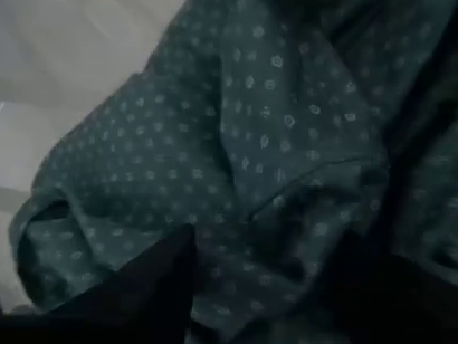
(1) Please say if the teal cloth at (305,104) is on the left or right of the tool.
Solution: right
(2) Along the direction of approach, how far does the teal cloth at (305,104) lie ahead of the tips, in mm?
Solution: 20
(3) in my own camera frame should I move up or down so I'm pointing straight at the teal cloth at (305,104)
Solution: up
